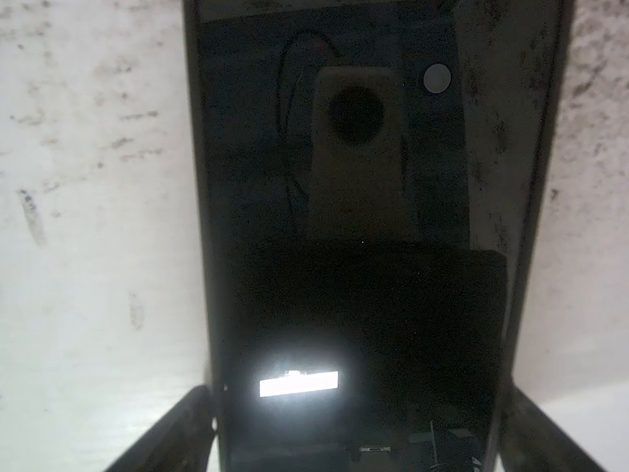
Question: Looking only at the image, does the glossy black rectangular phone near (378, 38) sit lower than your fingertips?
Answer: No.

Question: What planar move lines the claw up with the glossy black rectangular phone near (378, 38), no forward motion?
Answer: Needs 0.8cm right and 8.6cm up to point at the glossy black rectangular phone.

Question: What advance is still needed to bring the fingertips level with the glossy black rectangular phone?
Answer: Roughly 2.0cm.

